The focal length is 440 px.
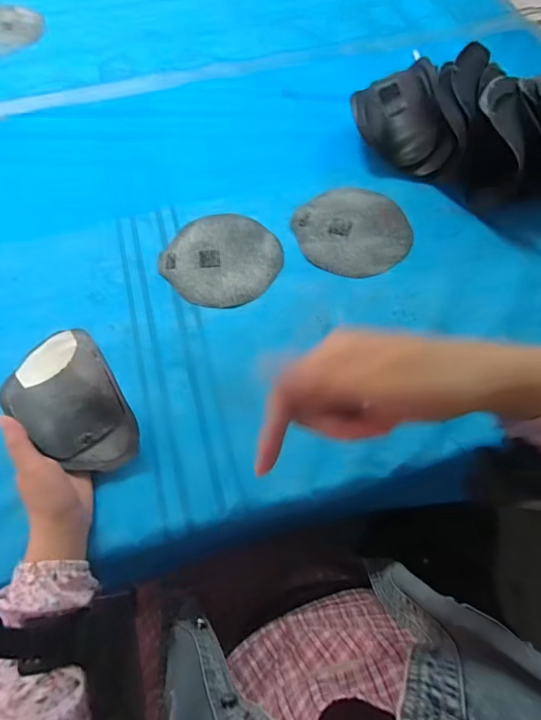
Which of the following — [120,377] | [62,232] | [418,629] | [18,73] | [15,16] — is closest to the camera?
[418,629]

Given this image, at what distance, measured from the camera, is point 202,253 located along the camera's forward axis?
57.0 centimetres

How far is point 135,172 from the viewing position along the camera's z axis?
64.8 centimetres

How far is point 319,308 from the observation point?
52.8cm

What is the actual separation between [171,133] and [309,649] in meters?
0.71

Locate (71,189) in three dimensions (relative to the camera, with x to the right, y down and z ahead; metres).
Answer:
(-0.290, -0.249, 0.634)

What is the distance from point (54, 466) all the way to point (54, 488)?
1.9 centimetres

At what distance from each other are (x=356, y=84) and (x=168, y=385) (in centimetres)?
55.2

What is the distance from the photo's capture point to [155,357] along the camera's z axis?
1.664 feet

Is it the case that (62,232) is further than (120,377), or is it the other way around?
(62,232)

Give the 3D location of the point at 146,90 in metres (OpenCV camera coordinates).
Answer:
(-0.209, -0.455, 0.737)

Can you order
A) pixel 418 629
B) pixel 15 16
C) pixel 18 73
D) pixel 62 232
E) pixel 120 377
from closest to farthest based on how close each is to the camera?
pixel 418 629 < pixel 120 377 < pixel 62 232 < pixel 18 73 < pixel 15 16

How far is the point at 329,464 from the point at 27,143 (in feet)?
2.19

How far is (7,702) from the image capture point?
0.31 m

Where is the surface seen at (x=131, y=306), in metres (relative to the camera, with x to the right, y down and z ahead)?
(-0.172, -0.066, 0.539)

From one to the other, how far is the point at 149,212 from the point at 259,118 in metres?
0.24

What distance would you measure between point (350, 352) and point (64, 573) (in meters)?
0.31

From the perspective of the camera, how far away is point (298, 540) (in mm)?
661

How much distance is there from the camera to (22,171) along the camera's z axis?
648mm

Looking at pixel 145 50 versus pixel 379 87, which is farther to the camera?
pixel 145 50

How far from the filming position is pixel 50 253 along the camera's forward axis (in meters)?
0.57

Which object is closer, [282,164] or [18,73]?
[282,164]

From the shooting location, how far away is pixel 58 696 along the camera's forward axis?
1.075 ft
